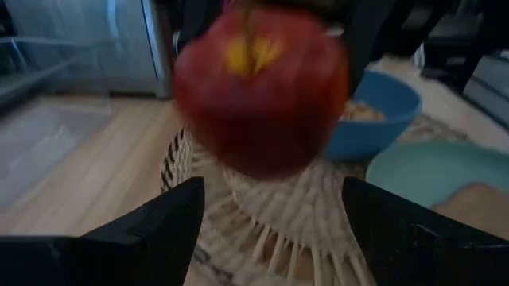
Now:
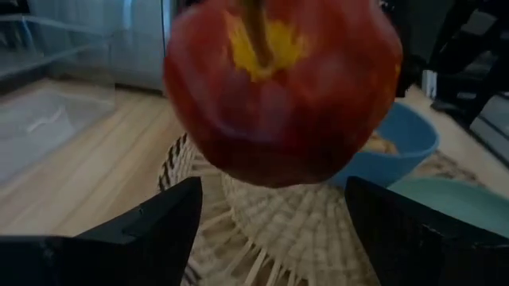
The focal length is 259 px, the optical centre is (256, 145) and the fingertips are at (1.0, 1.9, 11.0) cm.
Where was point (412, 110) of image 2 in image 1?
[396, 79]
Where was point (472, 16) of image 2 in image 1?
out of view
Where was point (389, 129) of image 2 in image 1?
[377, 98]
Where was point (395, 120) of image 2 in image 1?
[382, 90]
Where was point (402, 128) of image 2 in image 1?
[388, 96]
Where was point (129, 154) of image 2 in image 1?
[130, 155]
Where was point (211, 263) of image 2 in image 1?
[218, 242]
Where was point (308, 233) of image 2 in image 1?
[308, 206]
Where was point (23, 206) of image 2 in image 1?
[39, 214]
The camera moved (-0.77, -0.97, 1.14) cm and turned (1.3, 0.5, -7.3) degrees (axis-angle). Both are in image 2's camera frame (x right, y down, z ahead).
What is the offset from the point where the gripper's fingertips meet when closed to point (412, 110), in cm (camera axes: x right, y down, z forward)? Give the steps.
Match in image 1: (396, 79)
Lens distortion: small
Corrected for the turn = (396, 79) rotated by (-1.3, -0.5, 7.3) degrees = (399, 103)
Disparity in x = 399 − 412 = -13 px
Pixels from centre = 399 − 256 = 143 px
Depth = (focal length × move right − pixels from centre × move ahead) ÷ disparity = (259 × (-0.77) − 143 × 1.14) ÷ (-13) = (-199.43 − 163.02) ÷ (-13) = -362.45 ÷ (-13) = 27.9 cm
Right of the camera ≈ 17.1 cm
Down from the camera ≈ -3.8 cm
Offset = (right, down, depth) − fingertips = (17.1, -3.8, 27.9) − (1.0, 1.9, 11.0) = (16.1, -5.7, 16.9) cm
Is that point where the fingertips would close? no
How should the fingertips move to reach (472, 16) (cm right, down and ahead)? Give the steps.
Match in image 1: out of view, so can't triangulate
Depth ≈ 12.6 cm
Right of the camera ≈ 10.7 cm
Down from the camera ≈ -6.4 cm
Offset = (right, down, depth) − fingertips = (10.7, -6.4, 12.6) − (1.0, 1.9, 11.0) = (9.7, -8.3, 1.6) cm
Is that point where the fingertips would close? no
